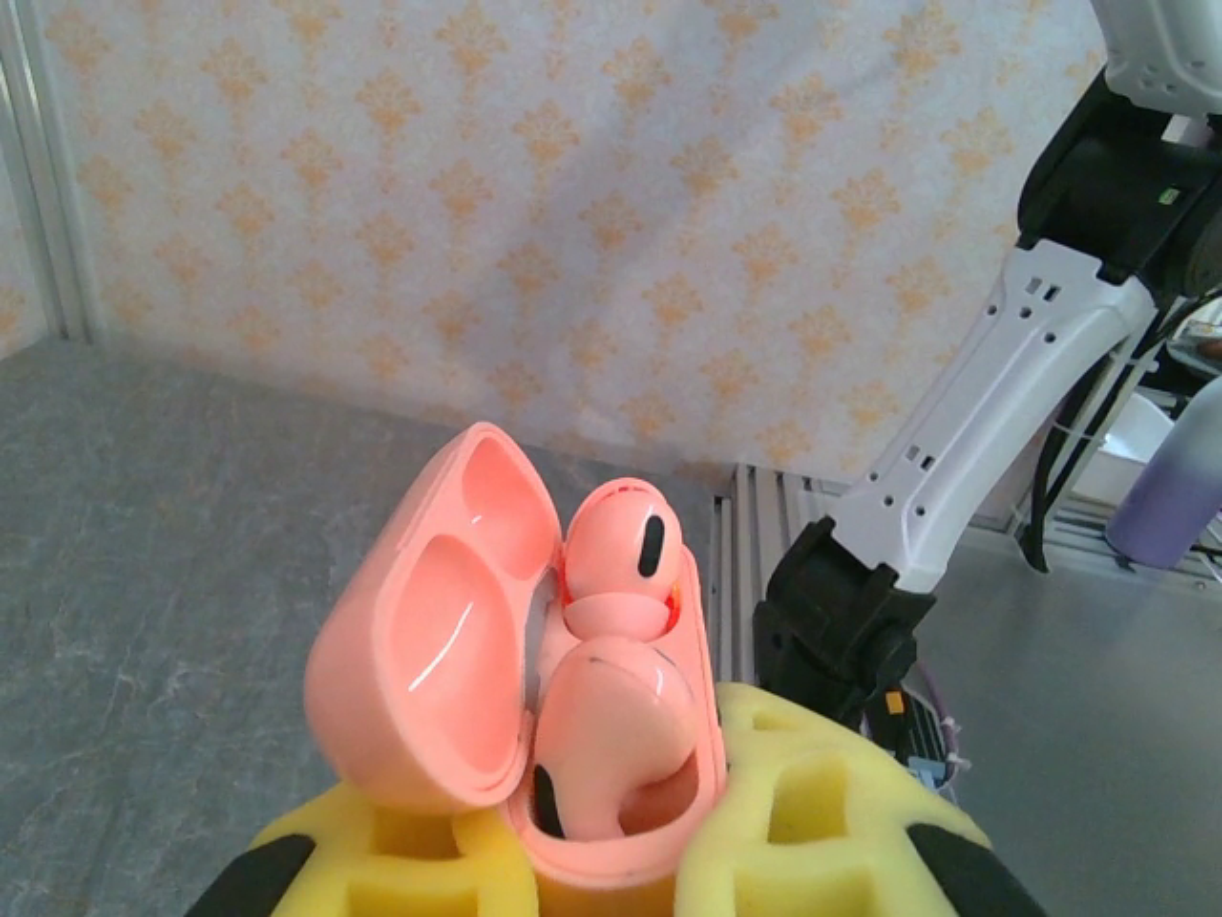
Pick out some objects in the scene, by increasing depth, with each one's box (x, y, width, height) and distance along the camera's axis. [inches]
- pink wireless earbud: [535, 636, 162, 205], 2.6 in
- pink wireless earbud: [563, 480, 119, 122], 3.6 in
- purple bottle: [1106, 378, 116, 191], 28.2 in
- white plastic container: [1073, 395, 99, 111], 33.2 in

